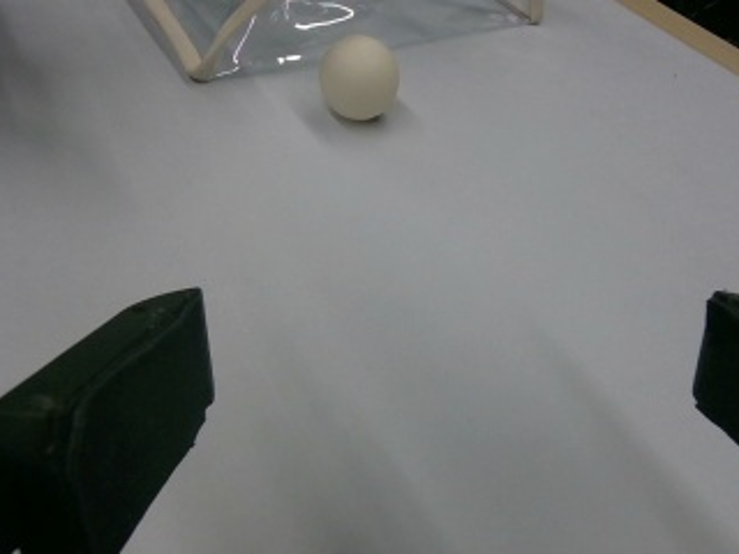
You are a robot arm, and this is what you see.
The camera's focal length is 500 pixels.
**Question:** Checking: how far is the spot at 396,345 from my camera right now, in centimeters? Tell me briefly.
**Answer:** I'd estimate 18.3 centimeters.

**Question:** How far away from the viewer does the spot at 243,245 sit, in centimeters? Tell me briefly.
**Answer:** 20.8 centimeters.

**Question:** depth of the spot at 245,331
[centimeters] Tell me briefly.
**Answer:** Maybe 18.3 centimeters.

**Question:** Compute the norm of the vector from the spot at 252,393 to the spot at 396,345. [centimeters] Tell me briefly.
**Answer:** I get 5.2 centimeters.

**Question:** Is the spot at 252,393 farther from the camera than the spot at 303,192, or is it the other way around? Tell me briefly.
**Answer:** The spot at 303,192 lies farther out.

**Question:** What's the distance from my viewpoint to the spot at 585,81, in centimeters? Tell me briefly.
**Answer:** It's about 30.9 centimeters away.

